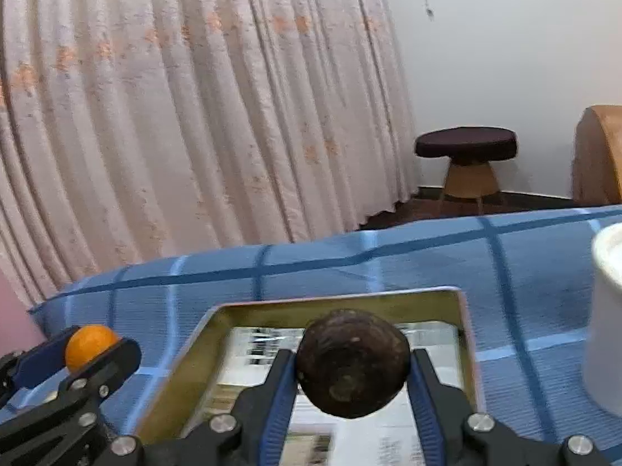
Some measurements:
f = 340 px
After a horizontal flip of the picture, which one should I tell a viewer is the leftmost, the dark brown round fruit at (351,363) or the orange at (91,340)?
The dark brown round fruit.
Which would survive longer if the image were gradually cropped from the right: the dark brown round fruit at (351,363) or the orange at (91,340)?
The orange.
